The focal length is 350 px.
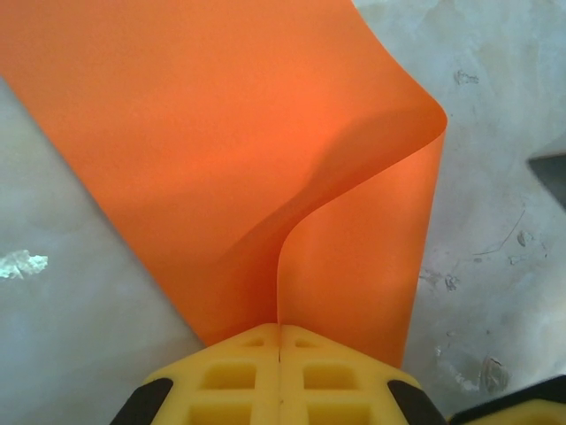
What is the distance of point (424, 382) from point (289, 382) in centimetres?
8.1

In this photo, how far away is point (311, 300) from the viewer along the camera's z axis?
10.0 cm

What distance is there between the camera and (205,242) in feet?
0.289

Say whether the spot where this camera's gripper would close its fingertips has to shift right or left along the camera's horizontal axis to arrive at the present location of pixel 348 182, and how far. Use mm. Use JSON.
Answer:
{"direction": "right", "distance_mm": 21}

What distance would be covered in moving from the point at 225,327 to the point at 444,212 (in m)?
0.088

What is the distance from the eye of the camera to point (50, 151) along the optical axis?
0.076 m

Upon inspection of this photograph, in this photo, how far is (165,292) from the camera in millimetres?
84

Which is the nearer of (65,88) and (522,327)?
(65,88)

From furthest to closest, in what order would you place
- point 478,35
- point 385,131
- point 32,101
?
point 478,35
point 385,131
point 32,101

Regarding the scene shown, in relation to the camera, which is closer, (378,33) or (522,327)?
(378,33)

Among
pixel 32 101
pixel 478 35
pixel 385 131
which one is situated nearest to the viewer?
pixel 32 101

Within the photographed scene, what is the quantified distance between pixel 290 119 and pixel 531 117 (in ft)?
0.395

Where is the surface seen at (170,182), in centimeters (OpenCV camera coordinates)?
(-2.6, -0.8, 8.5)

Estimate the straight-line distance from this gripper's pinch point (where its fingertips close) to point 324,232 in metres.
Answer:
0.033

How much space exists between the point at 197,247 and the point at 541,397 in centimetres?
9.2

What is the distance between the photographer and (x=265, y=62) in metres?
0.097

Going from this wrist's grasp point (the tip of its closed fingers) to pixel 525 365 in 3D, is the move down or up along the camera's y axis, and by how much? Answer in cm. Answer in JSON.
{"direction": "down", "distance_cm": 2.8}

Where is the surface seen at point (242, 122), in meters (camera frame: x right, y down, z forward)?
(-0.009, -0.025, 0.094)

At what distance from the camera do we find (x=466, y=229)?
13.1 cm

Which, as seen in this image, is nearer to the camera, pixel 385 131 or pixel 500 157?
pixel 385 131

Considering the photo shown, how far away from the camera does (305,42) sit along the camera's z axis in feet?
0.337

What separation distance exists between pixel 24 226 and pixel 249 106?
0.060m

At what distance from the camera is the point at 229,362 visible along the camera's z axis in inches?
2.77

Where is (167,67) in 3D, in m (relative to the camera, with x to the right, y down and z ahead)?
(-0.027, -0.036, 0.086)

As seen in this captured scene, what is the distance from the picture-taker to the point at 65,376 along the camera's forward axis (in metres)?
0.076

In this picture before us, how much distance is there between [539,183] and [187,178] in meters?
0.153

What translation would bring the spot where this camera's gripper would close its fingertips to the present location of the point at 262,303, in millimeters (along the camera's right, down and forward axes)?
(-5, -11, 0)
